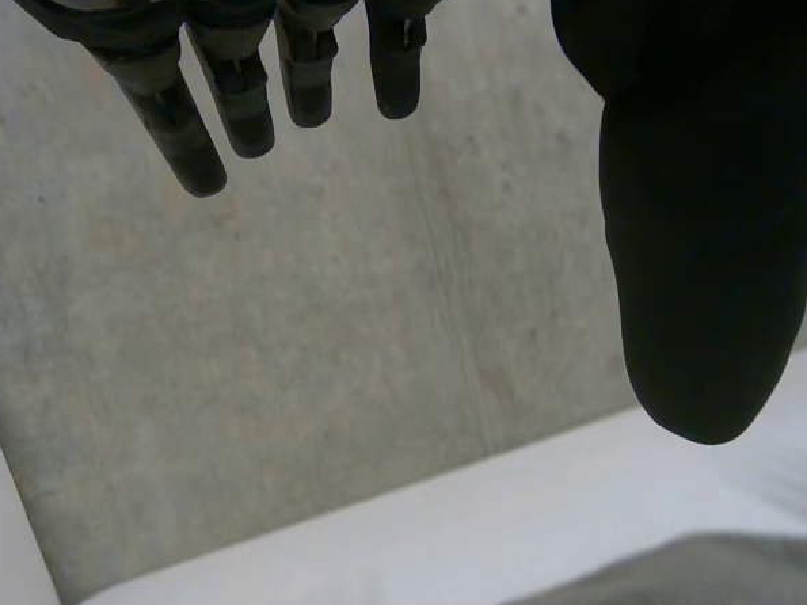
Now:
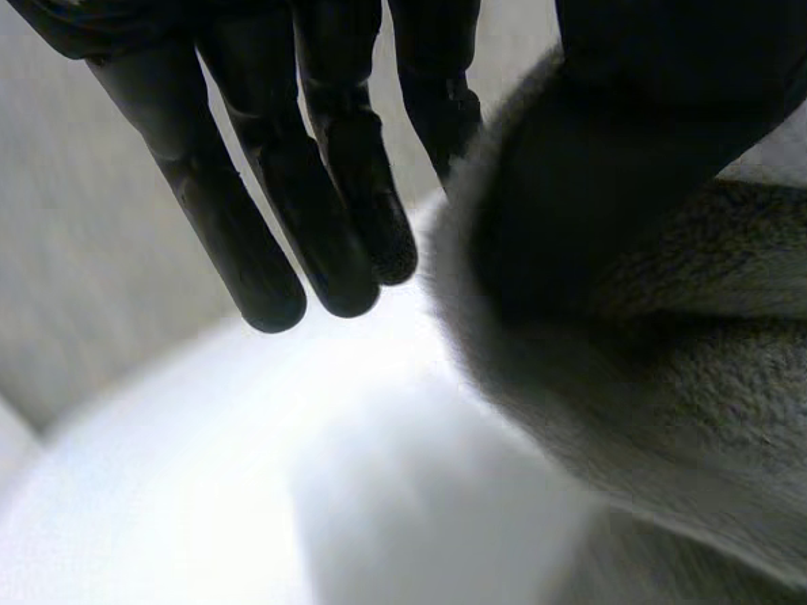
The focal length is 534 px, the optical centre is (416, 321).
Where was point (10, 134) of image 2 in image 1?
[141, 345]
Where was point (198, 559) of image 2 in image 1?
out of view
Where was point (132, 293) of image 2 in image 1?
[188, 489]
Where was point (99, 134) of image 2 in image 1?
[208, 357]
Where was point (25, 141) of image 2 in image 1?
[150, 352]
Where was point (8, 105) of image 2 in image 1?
[149, 324]
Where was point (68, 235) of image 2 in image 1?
[155, 430]
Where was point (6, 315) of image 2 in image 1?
[81, 484]
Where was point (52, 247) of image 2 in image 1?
[138, 437]
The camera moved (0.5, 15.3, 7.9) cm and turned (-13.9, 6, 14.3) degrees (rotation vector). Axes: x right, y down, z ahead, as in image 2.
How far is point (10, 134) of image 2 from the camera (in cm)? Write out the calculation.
Match in image 1: (141, 345)
Lens distortion: small
Without the rotation = (141, 345) rotated by (13.9, -6, -14.3) degrees = (65, 293)
Parallax in y = 293 - 134 = 159 px
Pixels from centre = 293 - 321 = -28 px
Depth = (focal length × move down - pixels from centre × move ahead) / parallax = (534 × 15.3 - (-28) × 7.9) / 159 = (8170.2 - (-221.2)) / 159 = 8391.4 / 159 = 52.8 cm
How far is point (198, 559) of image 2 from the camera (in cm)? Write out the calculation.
Match in image 1: out of view, so can't triangulate
Estimated depth ≈ 25.1 cm
